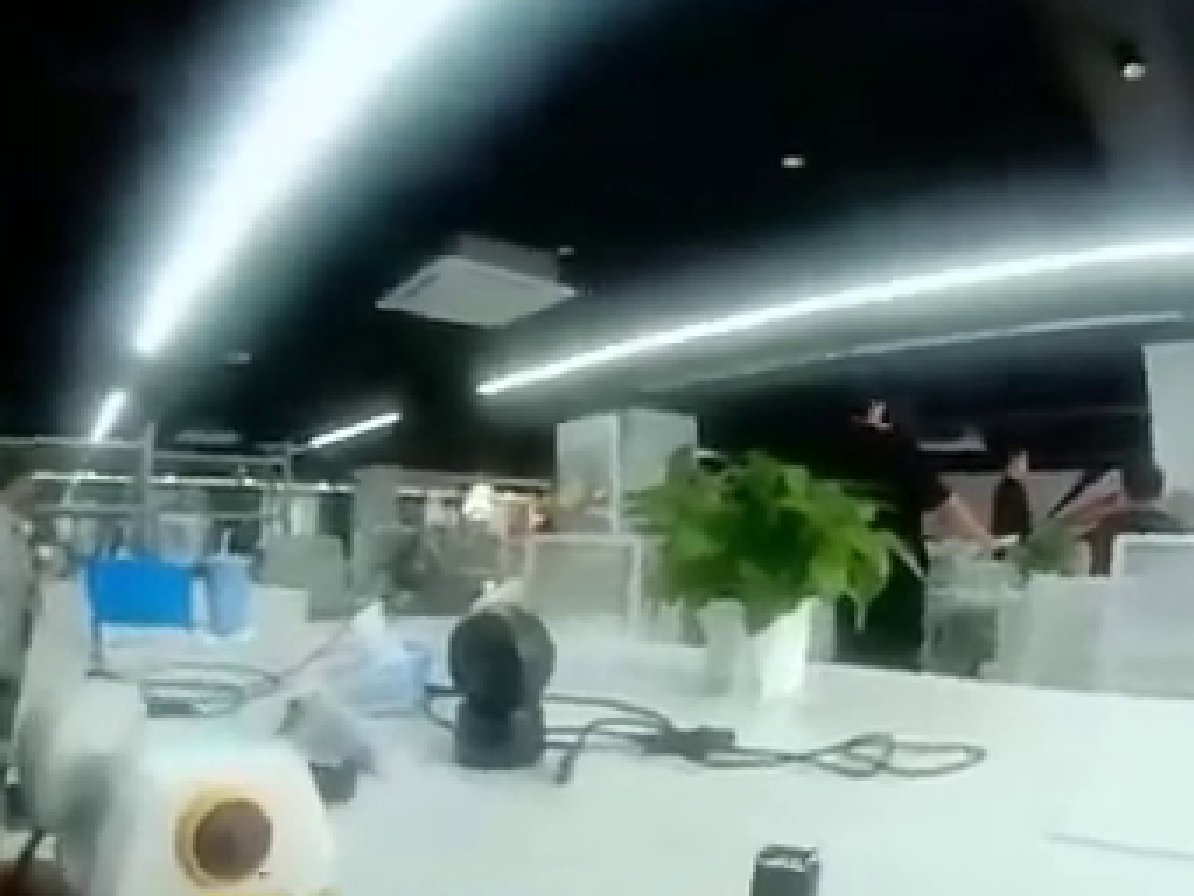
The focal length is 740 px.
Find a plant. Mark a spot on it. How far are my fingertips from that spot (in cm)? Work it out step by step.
Where the fingertips would meet: pixel (579, 860), depth ~ 12.8 cm
Plant: pixel (758, 533), depth ~ 87.7 cm
Forward = object depth - fingertip depth = 87.7 - 12.8 = 74.9 cm
Right of the fingertips ~ 28.3 cm
Down from the fingertips ~ -8.4 cm
Straight-line distance = sqrt(forward**2 + right**2 + down**2) = sqrt(74.9**2 + 28.3**2 + (-8.4)**2) = 80.5 cm
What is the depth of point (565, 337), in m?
4.857
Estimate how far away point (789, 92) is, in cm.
230.6
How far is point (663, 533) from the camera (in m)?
0.941
